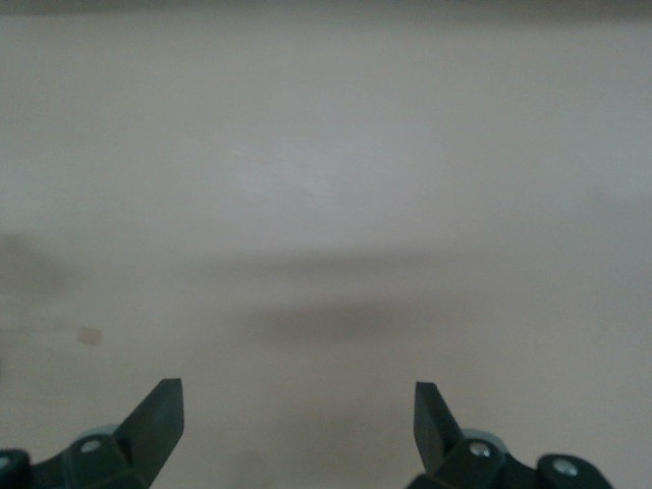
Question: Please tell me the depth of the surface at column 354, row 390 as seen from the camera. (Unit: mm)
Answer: 562

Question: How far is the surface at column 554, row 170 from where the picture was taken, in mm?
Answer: 539

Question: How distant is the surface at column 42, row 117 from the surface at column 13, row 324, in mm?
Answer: 284

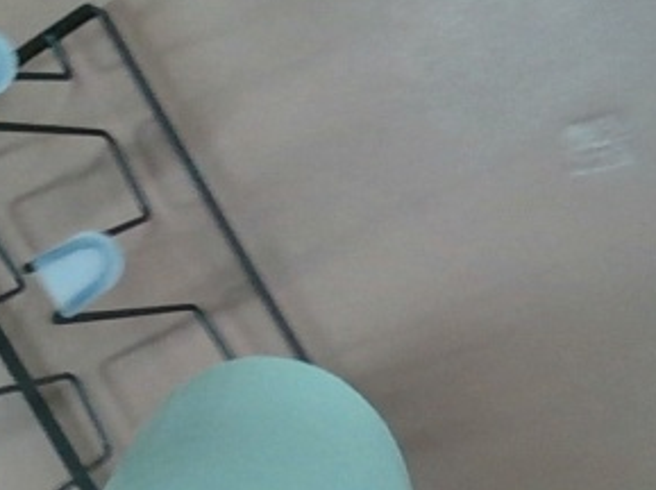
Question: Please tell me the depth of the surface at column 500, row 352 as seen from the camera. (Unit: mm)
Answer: 392

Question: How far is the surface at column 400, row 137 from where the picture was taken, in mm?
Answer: 391

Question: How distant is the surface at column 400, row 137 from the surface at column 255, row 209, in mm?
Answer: 73

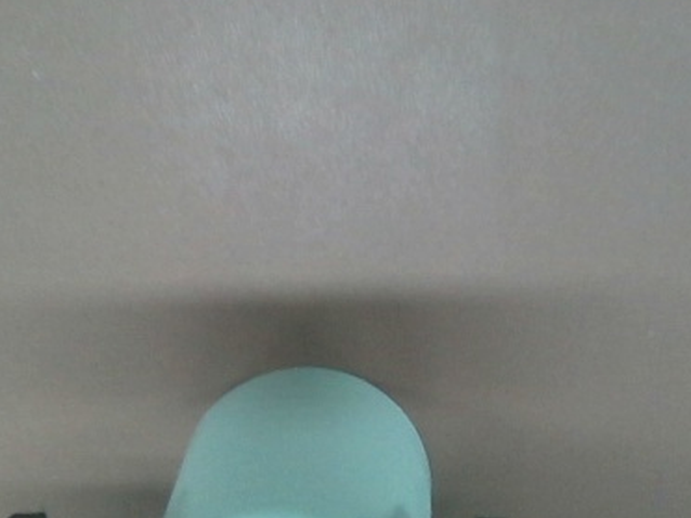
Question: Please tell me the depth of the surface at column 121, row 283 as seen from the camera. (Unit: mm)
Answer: 206

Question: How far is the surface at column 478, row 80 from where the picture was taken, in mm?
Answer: 202

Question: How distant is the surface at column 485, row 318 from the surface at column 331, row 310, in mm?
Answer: 44

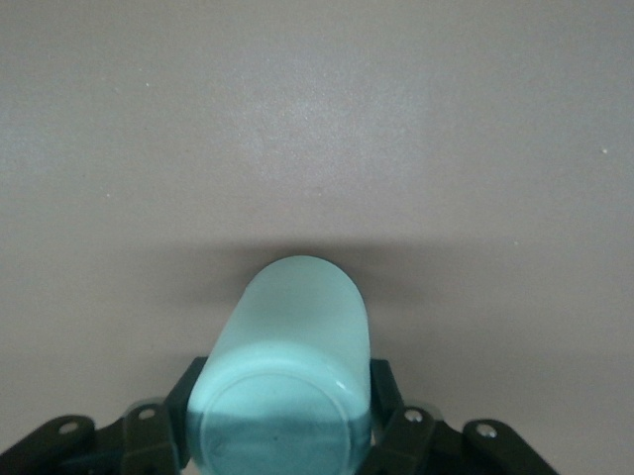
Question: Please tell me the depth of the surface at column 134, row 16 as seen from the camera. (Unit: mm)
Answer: 177

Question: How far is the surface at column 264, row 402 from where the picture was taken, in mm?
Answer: 110

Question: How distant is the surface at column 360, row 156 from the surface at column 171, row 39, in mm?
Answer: 104

